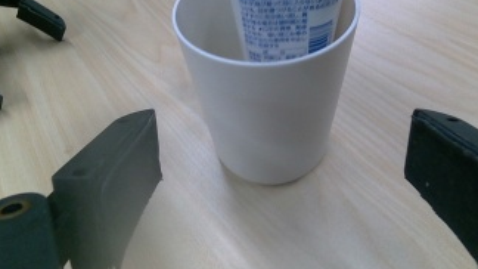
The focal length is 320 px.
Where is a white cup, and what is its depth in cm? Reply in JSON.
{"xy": [267, 101], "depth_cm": 13.0}
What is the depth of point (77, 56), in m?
0.28
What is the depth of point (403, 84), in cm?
22.7
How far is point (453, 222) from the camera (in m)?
0.08
